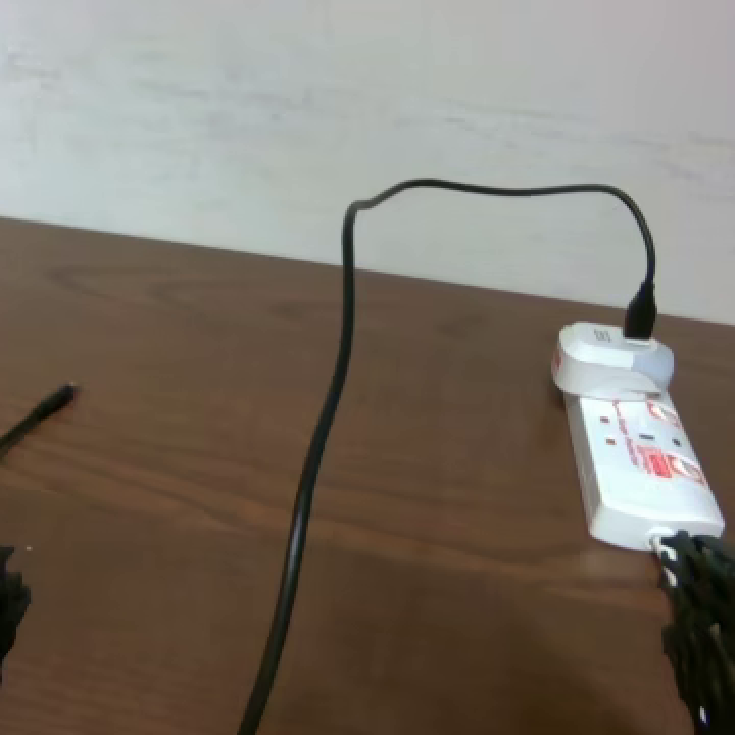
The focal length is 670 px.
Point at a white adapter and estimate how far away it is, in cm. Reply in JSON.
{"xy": [613, 368], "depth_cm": 40.3}
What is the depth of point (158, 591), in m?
0.29
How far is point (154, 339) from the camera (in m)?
0.48
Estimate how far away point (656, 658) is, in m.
0.28
